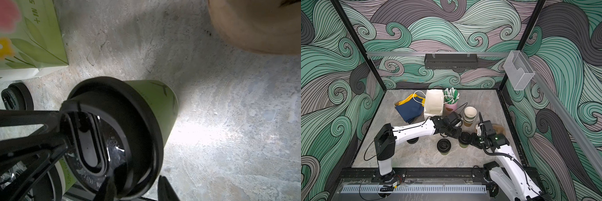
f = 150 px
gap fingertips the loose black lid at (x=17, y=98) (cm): 38.3
